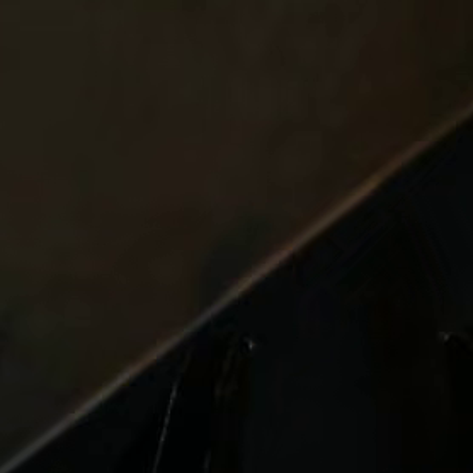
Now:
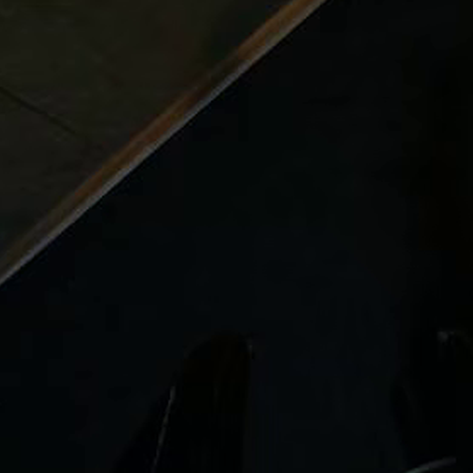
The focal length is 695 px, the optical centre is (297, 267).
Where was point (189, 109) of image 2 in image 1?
[171, 339]
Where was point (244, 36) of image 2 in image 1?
[227, 283]
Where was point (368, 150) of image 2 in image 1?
[334, 383]
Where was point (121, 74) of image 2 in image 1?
[117, 321]
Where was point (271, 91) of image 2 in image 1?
[247, 324]
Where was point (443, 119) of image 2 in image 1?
[402, 359]
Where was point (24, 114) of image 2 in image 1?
[27, 360]
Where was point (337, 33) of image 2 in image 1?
[309, 276]
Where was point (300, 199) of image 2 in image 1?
[270, 427]
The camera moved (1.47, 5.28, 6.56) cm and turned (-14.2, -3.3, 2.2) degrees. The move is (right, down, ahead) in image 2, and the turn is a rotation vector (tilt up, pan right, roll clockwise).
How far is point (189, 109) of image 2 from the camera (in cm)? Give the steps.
In image 1: (171, 339)
Lens distortion: small
Corrected for the turn = (171, 339) rotated by (14.2, 3.3, -2.2) degrees = (211, 170)
Shift in y = 170 - 109 = 61 px
Pixels from centre = 170 - 267 = -97 px
Depth = (focal length × move down - pixels from centre × move ahead) / shift = (695 × 5.28 - (-97) × 6.56) / 61 = (3669.6 - (-636.32)) / 61 = 4305.92 / 61 = 70.6 cm
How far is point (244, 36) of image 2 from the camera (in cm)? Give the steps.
In image 1: (227, 283)
Lens distortion: small
Corrected for the turn = (227, 283) rotated by (14.2, 3.3, -2.2) degrees = (264, 110)
Shift in y = 110 - 36 = 74 px
Pixels from centre = 110 - 267 = -157 px
Depth = (focal length × move down - pixels from centre × move ahead) / shift = (695 × 5.28 - (-157) × 6.56) / 74 = (3669.6 - (-1029.92)) / 74 = 4699.52 / 74 = 63.5 cm
